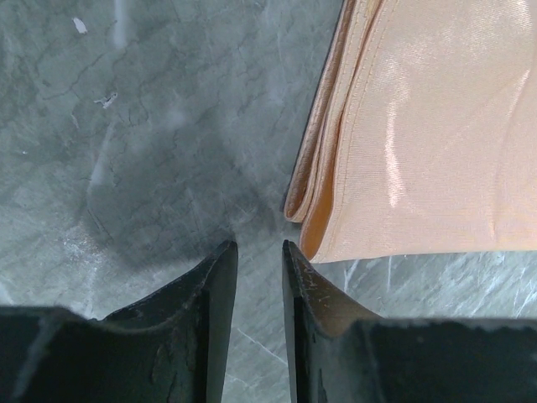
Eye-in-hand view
(1) Determine if the end effector, advanced 4cm along its pointing direction, would still be short of the peach-orange shiny cloth napkin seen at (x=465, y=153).
Solution: Yes
(2) how far sideways is the peach-orange shiny cloth napkin from the tool tip
In cm, please. A rough figure will do.
Solution: right 10
